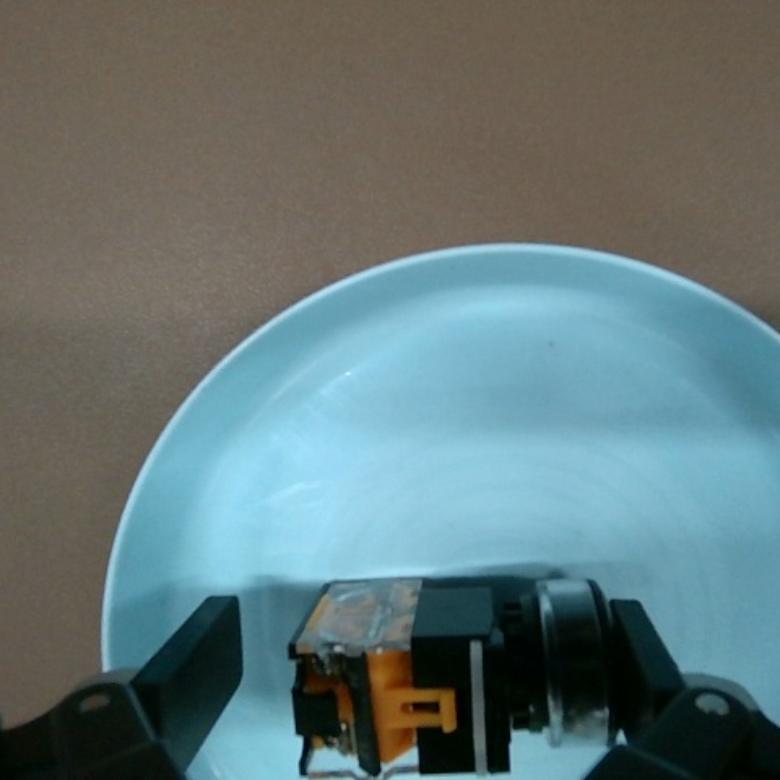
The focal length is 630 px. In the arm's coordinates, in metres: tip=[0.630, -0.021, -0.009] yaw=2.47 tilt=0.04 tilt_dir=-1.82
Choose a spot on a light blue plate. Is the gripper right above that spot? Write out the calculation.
Light blue plate: pixel (514, 407)
Where the gripper would land: (424, 635)
Offset right in the image ≈ 0.024 m
Offset up in the image ≈ 0.060 m
Image right, in the arm's axes = (cos(yaw), sin(yaw)) = (cos(2.47), sin(2.47)) = (-0.783, 0.622)
Image up, in the arm's axes = (-sin(yaw), cos(yaw)) = (-0.622, -0.783)
Move = offset right × image right + offset up × image up = 0.024 × (-0.783, 0.622) + 0.060 × (-0.622, -0.783) = (-0.056, -0.032) m
Goal = tip + move = (0.630, -0.021) + (-0.056, -0.032) = (0.574, -0.053) m
Length of the move = √((-0.056)² + (-0.032)²) = 0.064 m
Lined up (within 0.02 m)? 0.064 ≥ 0.02, so no
